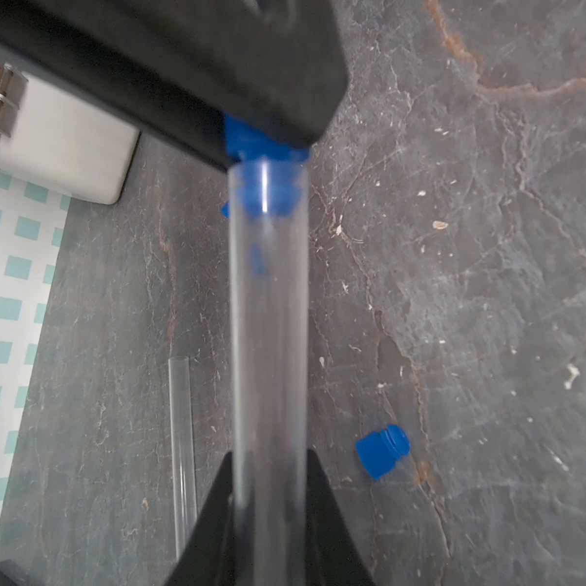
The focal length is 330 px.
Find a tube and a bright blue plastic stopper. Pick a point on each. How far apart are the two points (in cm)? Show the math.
Tube: at (181, 408), depth ~ 24.7 cm
Bright blue plastic stopper: at (383, 446), depth ~ 14.1 cm
Gap in the image plane ~ 11.8 cm
Depth gap = 24.7 - 14.1 = 10.6 cm
Distance = sqrt(gap in the image plane**2 + depth gap**2) = sqrt(11.8**2 + 10.6**2) = 15.9 cm
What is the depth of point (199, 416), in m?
0.233
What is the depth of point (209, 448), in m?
0.221
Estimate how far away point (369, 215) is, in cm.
18.0
